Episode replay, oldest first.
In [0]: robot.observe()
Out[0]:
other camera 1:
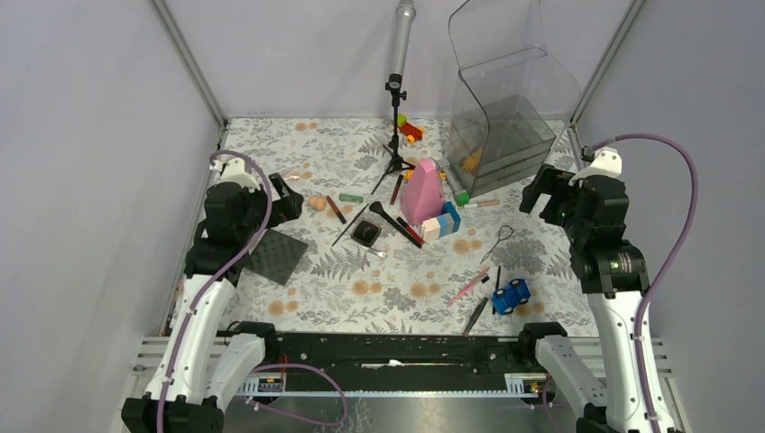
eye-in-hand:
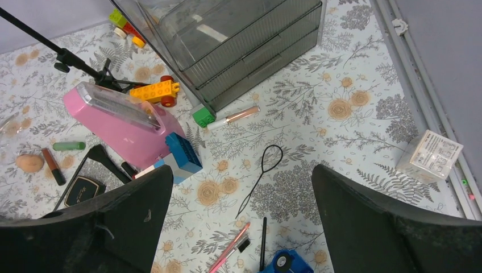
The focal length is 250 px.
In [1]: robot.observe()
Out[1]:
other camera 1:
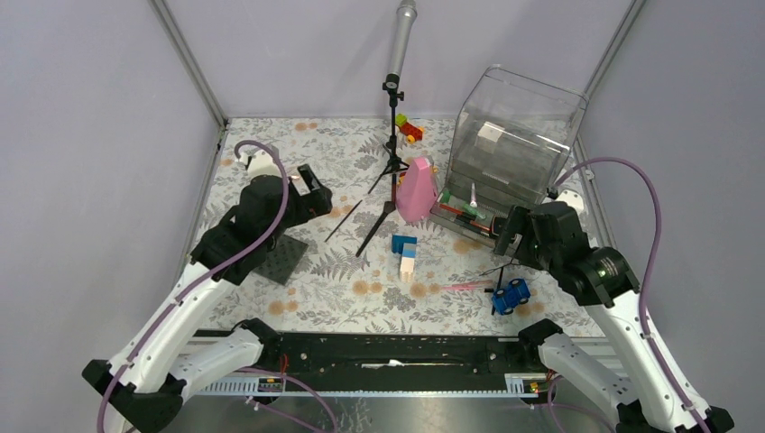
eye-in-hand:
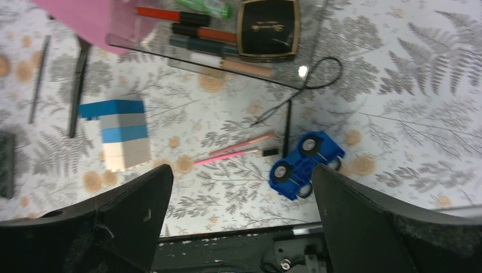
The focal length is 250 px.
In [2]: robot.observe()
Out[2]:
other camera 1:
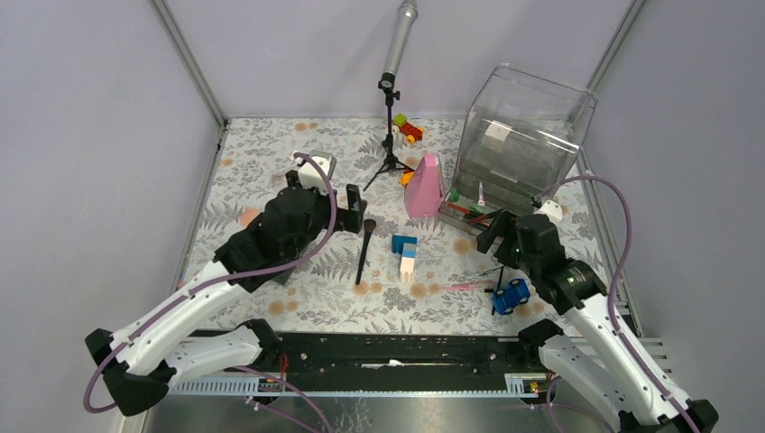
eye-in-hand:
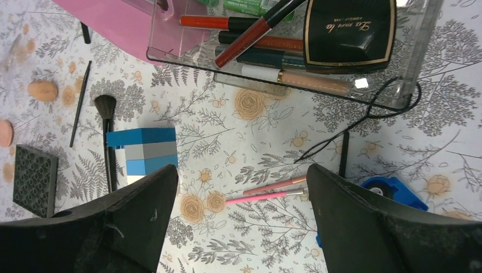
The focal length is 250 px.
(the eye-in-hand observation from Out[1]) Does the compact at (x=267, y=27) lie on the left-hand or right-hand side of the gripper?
For the compact at (x=267, y=27), it's right.
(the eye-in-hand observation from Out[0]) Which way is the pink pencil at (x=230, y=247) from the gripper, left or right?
The answer is left.
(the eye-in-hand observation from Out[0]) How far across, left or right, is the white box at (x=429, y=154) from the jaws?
Around 10.2 inches right.
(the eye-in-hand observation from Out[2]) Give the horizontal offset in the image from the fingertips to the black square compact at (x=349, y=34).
Just about 3.2 inches right.
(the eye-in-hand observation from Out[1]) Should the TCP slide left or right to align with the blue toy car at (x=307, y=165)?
Pretty sure it's right.
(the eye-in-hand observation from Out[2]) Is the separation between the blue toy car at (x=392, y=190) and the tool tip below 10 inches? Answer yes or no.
yes
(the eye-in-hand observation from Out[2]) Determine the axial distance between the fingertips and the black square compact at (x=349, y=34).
3.9 inches from the fingertips.
